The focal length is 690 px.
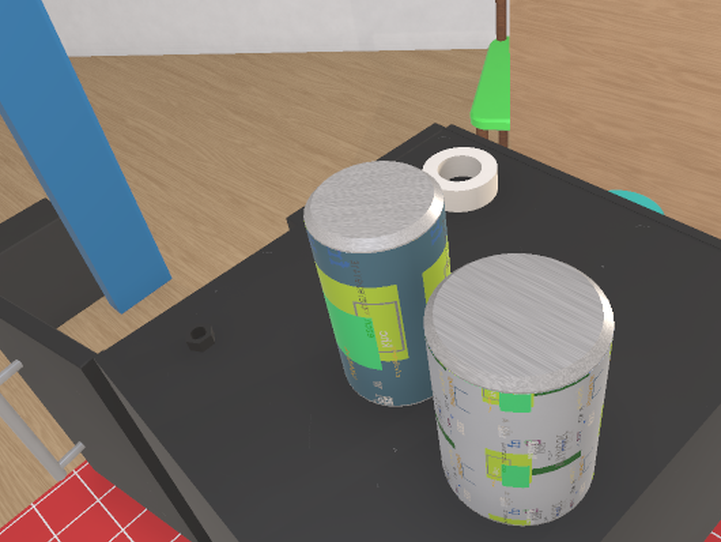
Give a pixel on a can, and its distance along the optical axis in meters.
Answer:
(380, 273), 0.309 meters

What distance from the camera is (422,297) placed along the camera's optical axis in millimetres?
327

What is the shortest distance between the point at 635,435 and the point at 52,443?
64.15 inches

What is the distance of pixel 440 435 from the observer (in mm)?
318

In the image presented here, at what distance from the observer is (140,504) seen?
0.662 meters

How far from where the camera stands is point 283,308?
0.452 meters

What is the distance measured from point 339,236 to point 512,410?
0.343 ft

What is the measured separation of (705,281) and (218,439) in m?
0.299

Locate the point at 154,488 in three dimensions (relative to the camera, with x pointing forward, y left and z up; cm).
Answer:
(56.1, 16.6, -17.5)

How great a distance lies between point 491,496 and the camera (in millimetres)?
307

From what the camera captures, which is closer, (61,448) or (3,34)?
(3,34)

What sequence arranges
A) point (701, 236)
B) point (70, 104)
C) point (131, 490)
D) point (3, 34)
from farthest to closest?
point (70, 104), point (3, 34), point (131, 490), point (701, 236)

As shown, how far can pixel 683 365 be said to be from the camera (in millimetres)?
373

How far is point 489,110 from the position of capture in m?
1.597

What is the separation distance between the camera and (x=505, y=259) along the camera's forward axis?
295 mm

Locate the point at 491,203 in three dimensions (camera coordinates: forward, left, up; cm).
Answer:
(49.6, -9.4, 4.8)

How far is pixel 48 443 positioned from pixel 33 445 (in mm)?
1222

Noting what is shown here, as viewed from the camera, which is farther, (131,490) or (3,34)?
(3,34)
